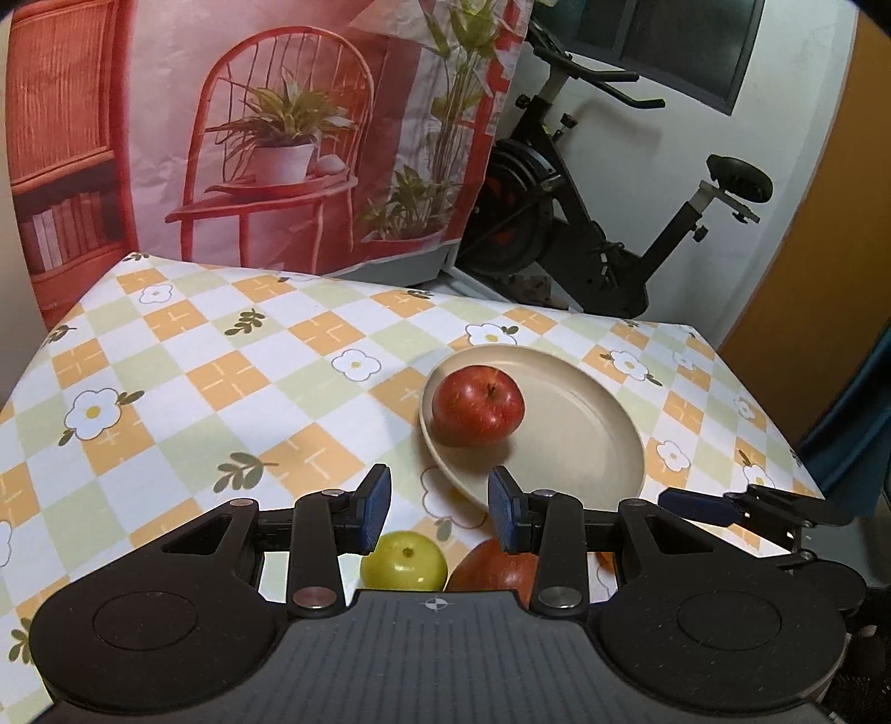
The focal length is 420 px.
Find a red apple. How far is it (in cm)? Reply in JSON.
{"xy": [478, 403], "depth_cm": 28.6}
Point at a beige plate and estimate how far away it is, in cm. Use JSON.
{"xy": [577, 443], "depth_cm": 35.1}
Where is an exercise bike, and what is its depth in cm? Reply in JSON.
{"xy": [512, 232], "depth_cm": 136.0}
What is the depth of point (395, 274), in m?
1.249
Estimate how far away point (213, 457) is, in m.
0.263
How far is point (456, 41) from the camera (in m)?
0.801
